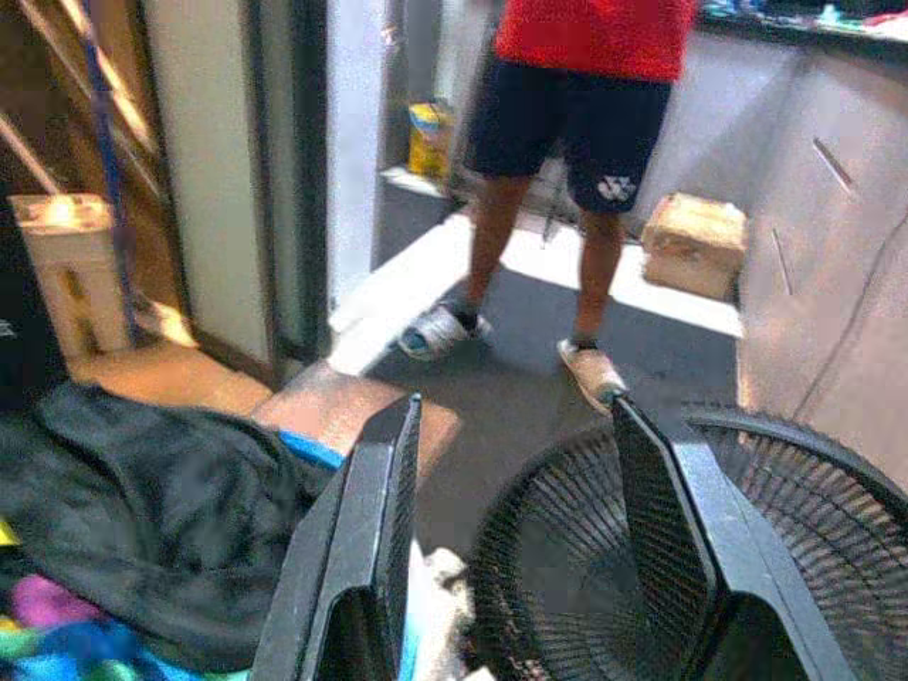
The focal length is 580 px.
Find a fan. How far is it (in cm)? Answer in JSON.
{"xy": [565, 582], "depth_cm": 45.1}
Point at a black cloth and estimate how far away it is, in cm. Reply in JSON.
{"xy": [159, 511], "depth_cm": 34.1}
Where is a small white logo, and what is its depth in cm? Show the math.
Pixel: (613, 187)
Endpoints: (598, 188), (636, 188)
Span in the image = 636 - 598 = 38 px
True span: about 7.9 cm
Distance from the camera = focal length * true span / span in the image = 580 * 7.9 / 38 = 120.6 cm
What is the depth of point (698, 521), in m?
0.075
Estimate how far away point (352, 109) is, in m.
1.175
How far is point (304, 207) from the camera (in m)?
1.147
